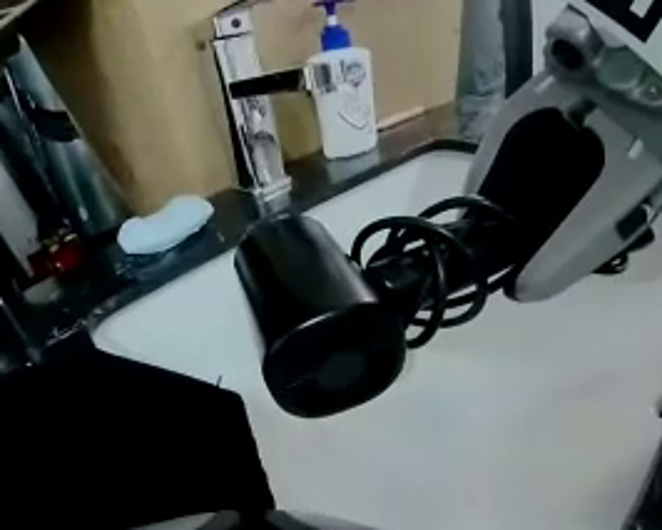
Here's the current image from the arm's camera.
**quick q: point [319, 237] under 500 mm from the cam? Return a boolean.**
true

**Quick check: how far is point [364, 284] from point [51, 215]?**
1623 mm

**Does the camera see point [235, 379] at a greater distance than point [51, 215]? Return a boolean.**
false

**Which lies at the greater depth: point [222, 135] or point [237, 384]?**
point [222, 135]

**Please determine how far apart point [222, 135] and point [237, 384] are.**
258 mm

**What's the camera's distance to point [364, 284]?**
178 mm

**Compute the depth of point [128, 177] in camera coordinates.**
489 mm

